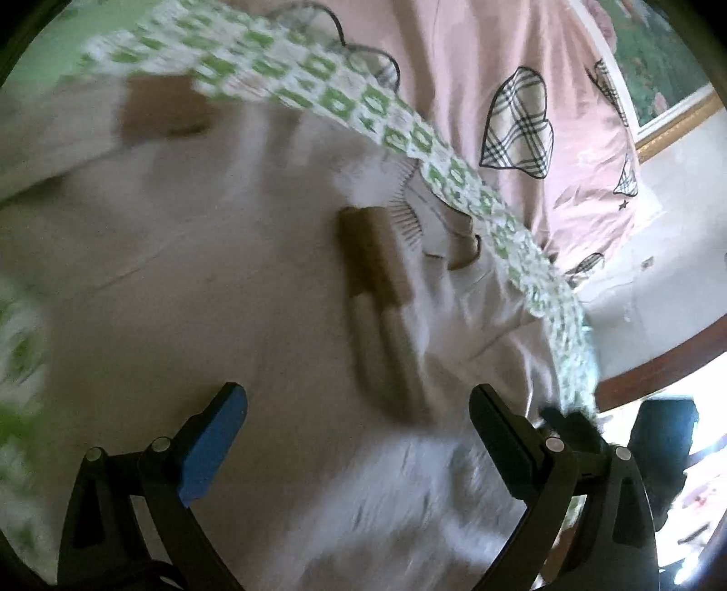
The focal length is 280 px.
Of pixel [364, 184] and pixel [153, 251], nearest the camera position is pixel [153, 251].
The segment joining pixel [200, 396] and the beige knitted sweater located at [204, 282] has a length of 5.5 centimeters.
The beige knitted sweater located at [204, 282] lies at roughly 12.3 centimeters from the camera.
When pixel [200, 396] and pixel [321, 259] are compared by camera distance, the farther is pixel [321, 259].
Along the camera's viewing axis, pixel [139, 188] is 11.3 centimeters out.
The camera is separated from pixel [297, 229] by 17.1 centimeters.
Between pixel [364, 184] and pixel [139, 188], the distance is 17.6 centimeters.
Pixel [261, 109] has a depth from the camera of 17.3 centimeters.
